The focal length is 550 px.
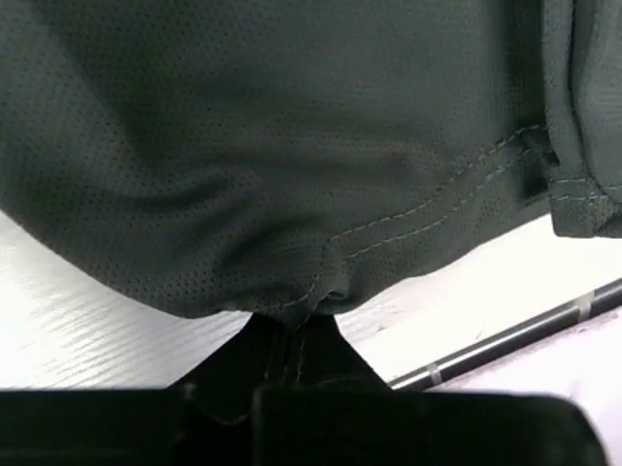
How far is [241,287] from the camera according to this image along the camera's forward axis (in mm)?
122

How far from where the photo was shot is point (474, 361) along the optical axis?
0.21 metres

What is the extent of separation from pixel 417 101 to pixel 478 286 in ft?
0.27

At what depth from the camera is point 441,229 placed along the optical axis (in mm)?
140

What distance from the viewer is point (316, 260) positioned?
127mm

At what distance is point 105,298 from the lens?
130 mm

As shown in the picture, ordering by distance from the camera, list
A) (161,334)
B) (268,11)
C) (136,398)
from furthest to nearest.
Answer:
(161,334), (268,11), (136,398)

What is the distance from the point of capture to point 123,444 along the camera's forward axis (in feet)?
0.11

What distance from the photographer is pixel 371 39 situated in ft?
0.34

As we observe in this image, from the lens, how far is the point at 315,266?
127mm

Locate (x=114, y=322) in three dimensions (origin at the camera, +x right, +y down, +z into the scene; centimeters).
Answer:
(-4.9, 2.2, 13.6)

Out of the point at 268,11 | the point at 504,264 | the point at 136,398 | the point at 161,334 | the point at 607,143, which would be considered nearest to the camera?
the point at 136,398

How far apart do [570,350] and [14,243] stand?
8.35 inches

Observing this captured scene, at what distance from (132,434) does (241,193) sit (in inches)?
3.34

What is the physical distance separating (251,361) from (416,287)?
87 mm

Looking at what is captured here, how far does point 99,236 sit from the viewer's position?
0.10m

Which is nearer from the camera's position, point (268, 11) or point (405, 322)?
point (268, 11)

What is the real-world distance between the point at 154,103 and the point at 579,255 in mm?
153

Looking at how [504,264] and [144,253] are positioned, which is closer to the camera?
[144,253]

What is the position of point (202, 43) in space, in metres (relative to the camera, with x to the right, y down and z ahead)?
(-0.018, -0.032, 0.093)

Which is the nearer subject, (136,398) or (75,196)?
(136,398)

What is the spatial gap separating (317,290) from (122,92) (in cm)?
6.0

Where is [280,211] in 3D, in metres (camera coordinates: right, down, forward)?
(-0.007, -0.005, 0.122)
